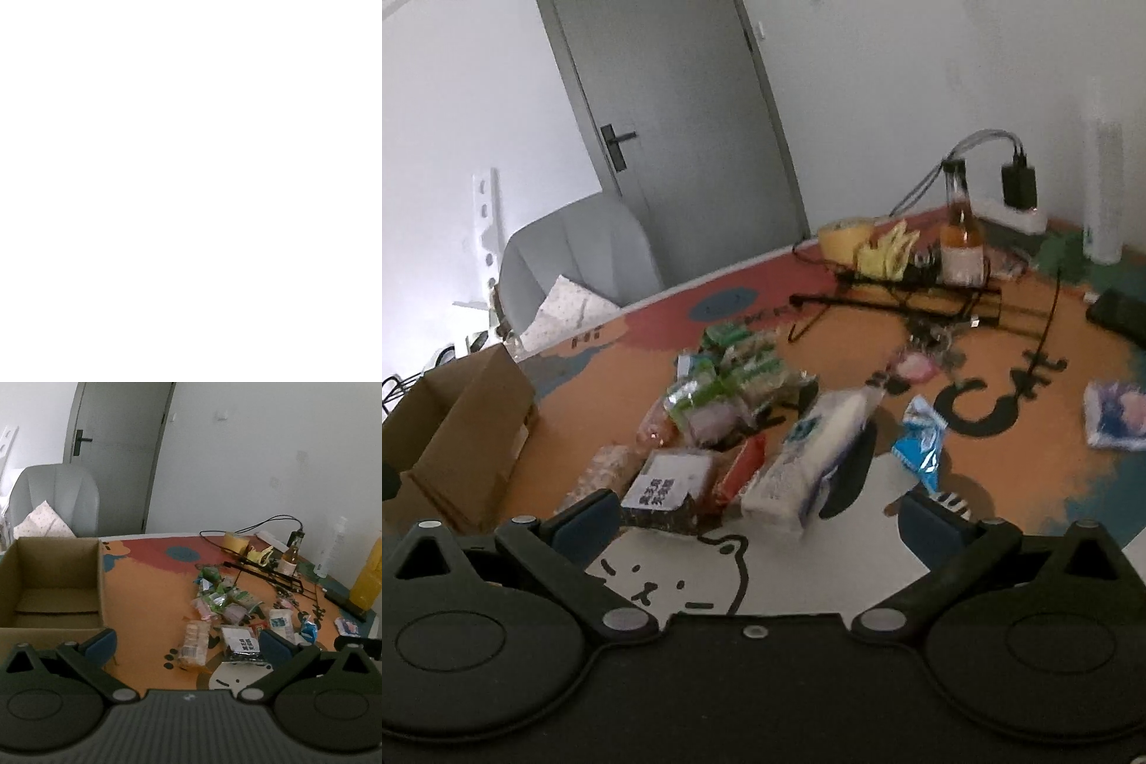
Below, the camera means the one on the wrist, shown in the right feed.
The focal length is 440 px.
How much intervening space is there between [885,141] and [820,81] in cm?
42.3

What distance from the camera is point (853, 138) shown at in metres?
1.232

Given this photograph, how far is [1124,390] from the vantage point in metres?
0.244

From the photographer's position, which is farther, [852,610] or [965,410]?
[965,410]

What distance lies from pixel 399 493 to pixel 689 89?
6.471 ft

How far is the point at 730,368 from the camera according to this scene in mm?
400

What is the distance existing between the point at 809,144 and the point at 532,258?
45.69 inches

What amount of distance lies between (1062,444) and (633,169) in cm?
199.3

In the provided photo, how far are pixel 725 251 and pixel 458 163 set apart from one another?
1.419 metres

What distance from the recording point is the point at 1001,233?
54.7 centimetres

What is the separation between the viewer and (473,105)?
138.5cm

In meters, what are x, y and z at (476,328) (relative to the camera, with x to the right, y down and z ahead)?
(-1.329, -0.252, 1.716)

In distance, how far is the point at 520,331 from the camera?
1.091 m

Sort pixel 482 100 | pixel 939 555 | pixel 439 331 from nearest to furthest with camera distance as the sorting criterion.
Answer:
pixel 939 555
pixel 482 100
pixel 439 331

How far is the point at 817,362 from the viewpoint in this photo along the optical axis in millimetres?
407

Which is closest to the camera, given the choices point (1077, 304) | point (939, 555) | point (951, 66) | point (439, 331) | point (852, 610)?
point (939, 555)

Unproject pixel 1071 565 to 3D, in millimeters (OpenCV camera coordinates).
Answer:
(59, 35, 63)

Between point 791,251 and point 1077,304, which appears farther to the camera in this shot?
point 791,251

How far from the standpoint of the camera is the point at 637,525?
27.9 centimetres

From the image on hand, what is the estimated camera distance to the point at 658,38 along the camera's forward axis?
4.851ft

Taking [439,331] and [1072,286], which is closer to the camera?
[1072,286]

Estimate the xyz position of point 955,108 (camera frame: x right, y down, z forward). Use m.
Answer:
(0.398, -0.565, 0.718)

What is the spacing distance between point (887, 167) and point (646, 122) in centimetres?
117.4
